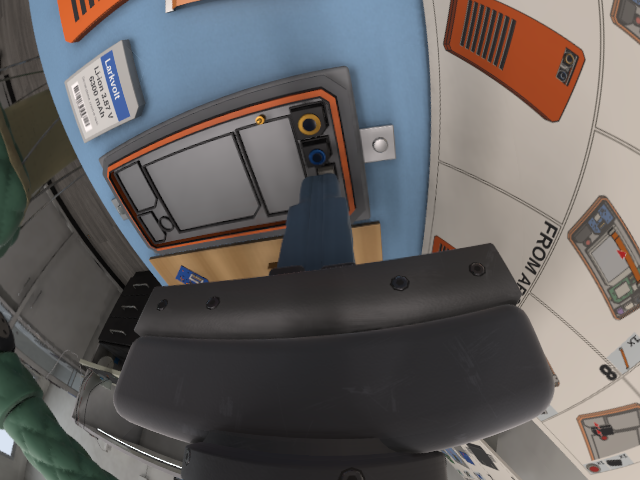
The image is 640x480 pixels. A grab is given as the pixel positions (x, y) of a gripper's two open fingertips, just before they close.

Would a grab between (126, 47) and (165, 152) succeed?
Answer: No

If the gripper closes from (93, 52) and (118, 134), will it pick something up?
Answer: Yes

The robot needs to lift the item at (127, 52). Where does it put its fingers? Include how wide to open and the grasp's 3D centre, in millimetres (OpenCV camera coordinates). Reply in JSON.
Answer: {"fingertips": [[93, 49], [121, 136]], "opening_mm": 75, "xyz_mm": [-155, -107, 119]}

